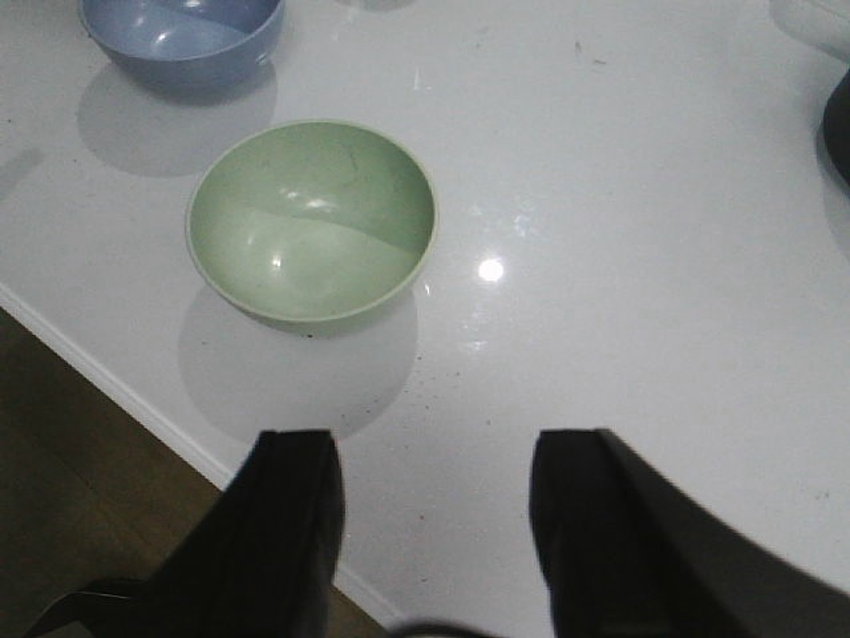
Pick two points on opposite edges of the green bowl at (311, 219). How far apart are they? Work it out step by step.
Physical size ≈ 13.0 cm
Opposite edges: (187, 242), (434, 201)
Apparent size = √((434 − 187)² + (242 − 201)²) = 250 px
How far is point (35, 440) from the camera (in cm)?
108.5
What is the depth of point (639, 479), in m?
0.093
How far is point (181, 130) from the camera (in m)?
0.453
